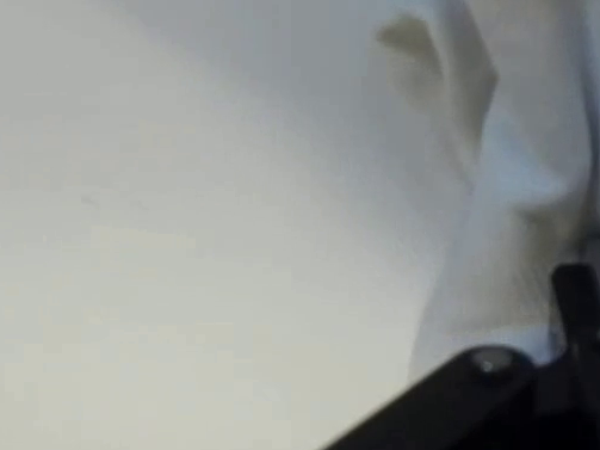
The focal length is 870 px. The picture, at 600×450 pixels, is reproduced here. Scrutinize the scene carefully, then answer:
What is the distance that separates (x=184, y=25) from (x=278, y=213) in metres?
0.045

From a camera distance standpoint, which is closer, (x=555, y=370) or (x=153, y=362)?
(x=555, y=370)

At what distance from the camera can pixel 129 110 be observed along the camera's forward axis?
200mm

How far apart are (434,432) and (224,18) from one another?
0.362ft

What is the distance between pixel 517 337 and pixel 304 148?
6.1 cm

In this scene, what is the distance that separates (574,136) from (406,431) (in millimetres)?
75

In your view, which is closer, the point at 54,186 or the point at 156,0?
the point at 156,0

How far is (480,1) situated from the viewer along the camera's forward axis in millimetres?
153

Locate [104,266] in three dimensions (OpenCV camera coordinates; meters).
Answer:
(-0.044, 0.010, 0.218)

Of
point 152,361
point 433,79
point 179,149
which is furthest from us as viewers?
point 152,361

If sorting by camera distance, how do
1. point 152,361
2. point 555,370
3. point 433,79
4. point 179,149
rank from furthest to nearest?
point 152,361
point 179,149
point 433,79
point 555,370

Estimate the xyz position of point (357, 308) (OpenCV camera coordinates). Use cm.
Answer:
(1.4, 1.9, 20.7)

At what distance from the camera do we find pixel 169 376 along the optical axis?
0.744ft

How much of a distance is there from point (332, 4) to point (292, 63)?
0.015 m

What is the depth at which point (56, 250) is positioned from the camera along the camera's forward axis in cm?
21.9

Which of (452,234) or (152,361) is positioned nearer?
(452,234)

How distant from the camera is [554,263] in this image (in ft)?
0.545

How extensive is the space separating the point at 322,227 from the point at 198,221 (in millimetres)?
28

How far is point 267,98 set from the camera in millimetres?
191

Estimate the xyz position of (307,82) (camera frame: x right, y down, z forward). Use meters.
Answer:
(0.002, -0.030, 0.187)

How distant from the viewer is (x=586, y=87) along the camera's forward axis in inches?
6.05

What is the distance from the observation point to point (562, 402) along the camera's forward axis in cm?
11.7

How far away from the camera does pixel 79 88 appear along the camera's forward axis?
0.657ft
